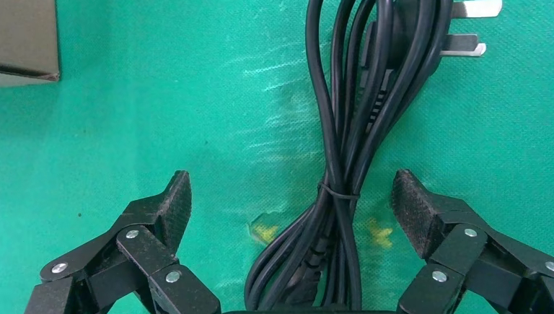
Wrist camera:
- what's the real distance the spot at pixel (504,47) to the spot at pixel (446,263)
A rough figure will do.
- 10 centimetres
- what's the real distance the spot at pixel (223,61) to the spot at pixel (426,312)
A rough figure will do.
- 15 centimetres
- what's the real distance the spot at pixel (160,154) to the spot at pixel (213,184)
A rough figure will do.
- 4 centimetres
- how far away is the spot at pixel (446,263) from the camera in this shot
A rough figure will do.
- 9 centimetres
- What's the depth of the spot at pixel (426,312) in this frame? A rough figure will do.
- 7 centimetres
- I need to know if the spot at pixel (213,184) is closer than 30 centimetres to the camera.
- Yes
